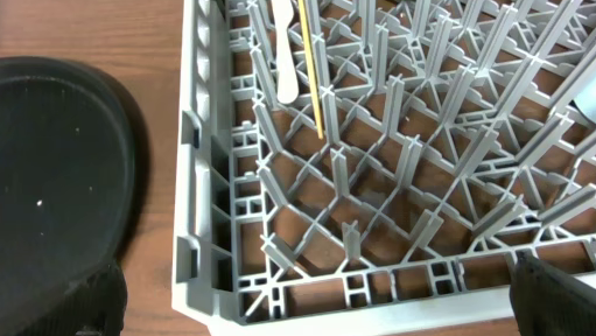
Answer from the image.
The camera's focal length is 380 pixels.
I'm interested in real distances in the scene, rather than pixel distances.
The straight-line distance between point [203, 270] and point [443, 145] is 22.8 cm.
The estimated depth of point [392, 270] from the camera is 29.7 cm.
The distance between the camera and point [443, 145] comes out to 33.6 cm.
The scene depth at point [402, 197] is 32.3 cm.
The depth of point [152, 197] exceeds that of point [526, 267] by 28.5 cm.
The range from the camera to point [533, 253] is 29.0 cm.
The distance of point [402, 197] from point [392, 270] is about 6.2 cm.
The scene depth at point [203, 270] is 25.8 cm.
